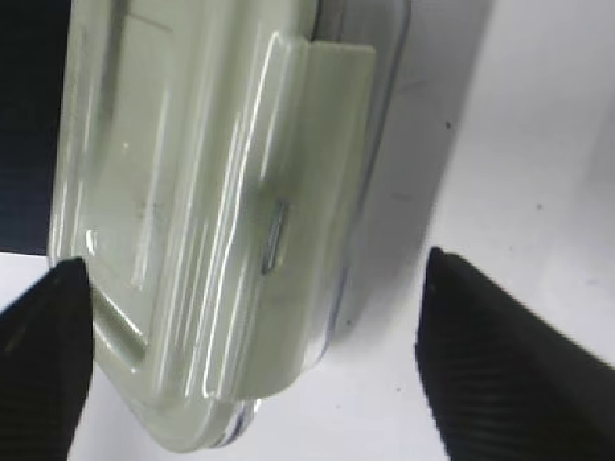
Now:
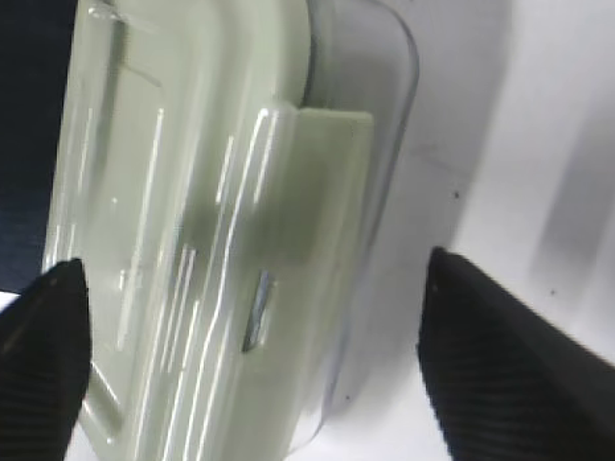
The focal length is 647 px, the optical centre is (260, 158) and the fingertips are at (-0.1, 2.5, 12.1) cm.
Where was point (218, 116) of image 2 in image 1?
[233, 55]
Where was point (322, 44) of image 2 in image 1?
out of view
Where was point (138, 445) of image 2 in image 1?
[162, 369]
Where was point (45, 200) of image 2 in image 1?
[50, 153]
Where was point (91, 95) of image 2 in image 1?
[96, 46]
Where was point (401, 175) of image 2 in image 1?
[393, 110]
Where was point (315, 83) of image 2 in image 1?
[323, 19]
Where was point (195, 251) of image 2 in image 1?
[212, 185]
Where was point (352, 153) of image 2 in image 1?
[357, 85]
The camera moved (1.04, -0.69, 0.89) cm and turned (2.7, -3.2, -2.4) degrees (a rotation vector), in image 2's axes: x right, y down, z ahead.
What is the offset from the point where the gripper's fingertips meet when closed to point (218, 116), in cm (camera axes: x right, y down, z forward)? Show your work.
In image 1: (233, 55)
Lens distortion: small
With the camera's turn undone = (233, 55) rotated by (-2.7, 3.2, 2.4) degrees = (273, 86)
Shift in x = 273 − 218 = 55 px
Pixels from centre = 273 − 260 = 13 px
Depth = (focal length × move right − pixels from centre × move ahead) / shift = (647 × 1.04 − 13 × 0.89) / 55 = (672.88 − 11.57) / 55 = 661.31 / 55 = 12.0 cm
Right of the camera = (x − centre x) × depth / focal length = (218 − 260) × 12.0 / 647 = -0.8 cm
Down from the camera = (y − centre y) × depth / focal length = (116 − 158) × 12.0 / 647 = -0.8 cm
From the fingertips = (right, down, depth) − fingertips = (-0.8, -0.8, 12.0) − (-0.1, 2.5, 12.1) = (-0.7, -3.3, -0.1) cm
Between the fingers? no
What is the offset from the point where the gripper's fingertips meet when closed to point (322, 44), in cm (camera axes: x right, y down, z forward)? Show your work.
In image 1: out of view, so can't triangulate
Estimated depth ≈ 11.9 cm
Right of the camera = (x − centre x) × depth / focal length = (322 − 260) × 11.9 / 647 = 1.1 cm
Down from the camera = (y − centre y) × depth / focal length = (44 − 158) × 11.9 / 647 = -2.1 cm
From the fingertips = (right, down, depth) − fingertips = (1.1, -2.1, 11.9) − (-0.1, 2.5, 12.1) = (1.2, -4.6, -0.2) cm
Between the fingers? no
